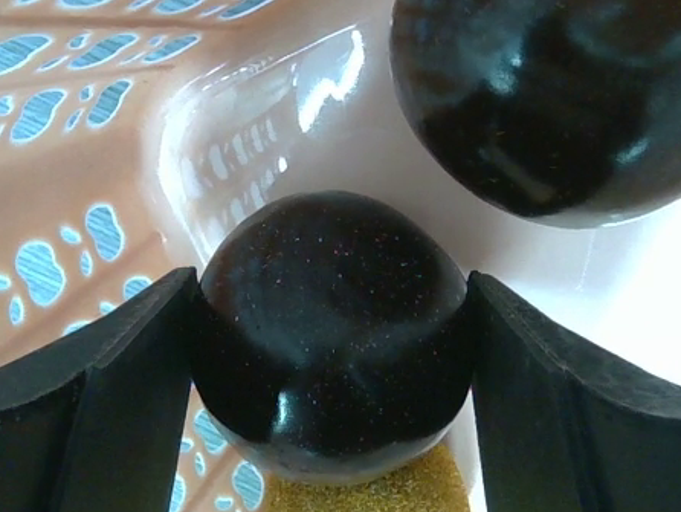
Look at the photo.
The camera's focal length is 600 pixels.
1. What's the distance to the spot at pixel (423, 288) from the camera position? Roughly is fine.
0.12 m
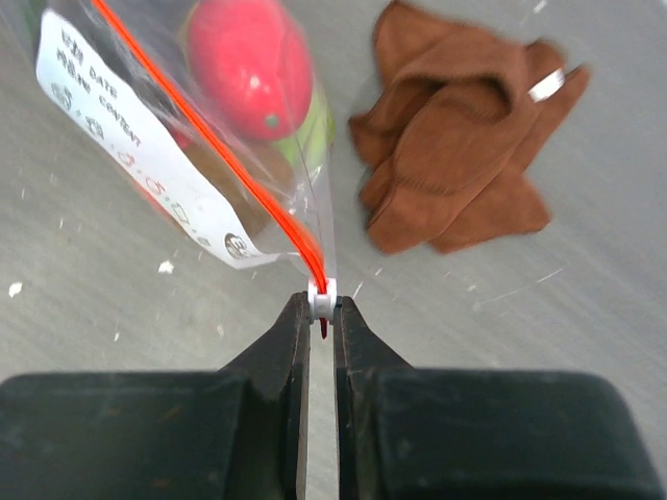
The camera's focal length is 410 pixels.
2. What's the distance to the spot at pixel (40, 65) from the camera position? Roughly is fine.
0.16 m
